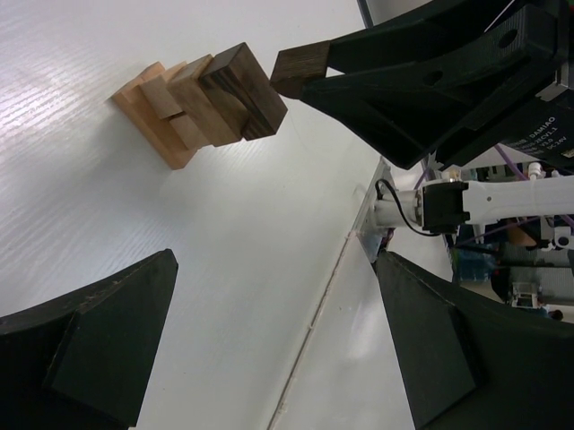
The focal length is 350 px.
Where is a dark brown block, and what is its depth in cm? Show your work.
Position in the image: (234, 72)
Edges: (217, 55), (268, 136)
Apparent size = sqrt((268 - 217)**2 + (136 - 55)**2) = 96 px
Real size ~ 6.5 cm
Depth = focal length * real size / apparent size = 350 * 6.5 / 96 = 23.7 cm
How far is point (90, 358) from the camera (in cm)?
8.8
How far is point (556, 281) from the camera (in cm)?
459.0
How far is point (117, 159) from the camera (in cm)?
26.4
